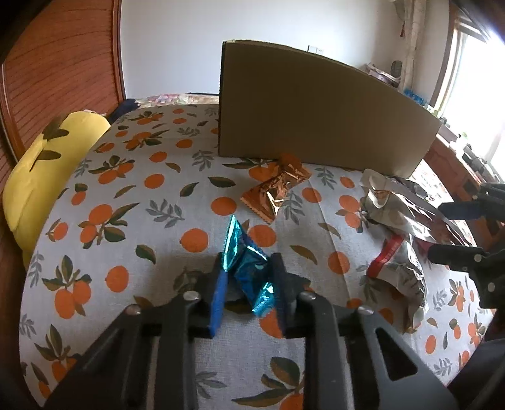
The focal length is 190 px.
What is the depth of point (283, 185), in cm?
16.4
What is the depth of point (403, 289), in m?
0.111
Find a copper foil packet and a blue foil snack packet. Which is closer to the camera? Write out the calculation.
Copper foil packet: at (265, 198), depth ~ 16.1 cm
Blue foil snack packet: at (244, 261), depth ~ 10.9 cm
Compare the depths: 10.9 < 16.1
Closer: blue foil snack packet
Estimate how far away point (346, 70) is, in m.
0.124
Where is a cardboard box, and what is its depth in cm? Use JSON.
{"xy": [309, 106], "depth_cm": 15.8}
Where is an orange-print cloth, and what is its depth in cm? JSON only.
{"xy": [137, 222], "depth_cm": 13.9}
